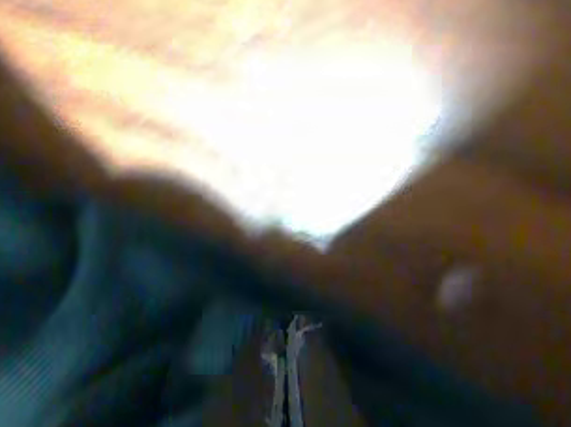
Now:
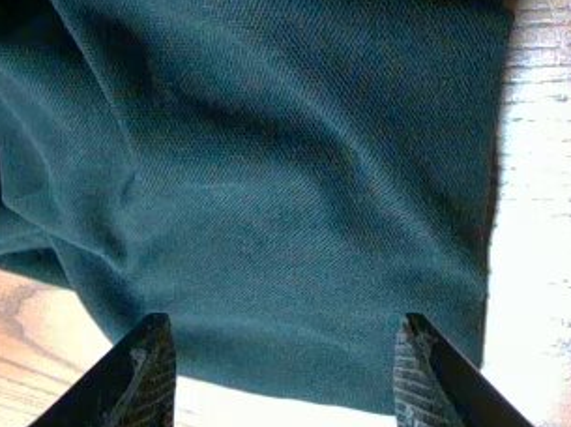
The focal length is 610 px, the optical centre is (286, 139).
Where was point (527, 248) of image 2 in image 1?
out of view
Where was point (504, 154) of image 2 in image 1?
out of view
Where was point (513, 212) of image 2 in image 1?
out of view
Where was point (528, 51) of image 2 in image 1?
out of view
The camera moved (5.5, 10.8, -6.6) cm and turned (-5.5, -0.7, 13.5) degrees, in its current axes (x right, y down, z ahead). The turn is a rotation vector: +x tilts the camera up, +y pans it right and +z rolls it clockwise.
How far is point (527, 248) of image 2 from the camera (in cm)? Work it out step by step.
Match in image 1: out of view, so can't triangulate
Estimated depth ≈ 18.8 cm
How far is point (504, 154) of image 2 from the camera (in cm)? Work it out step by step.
Match in image 1: out of view, so can't triangulate
Estimated depth ≈ 17.7 cm
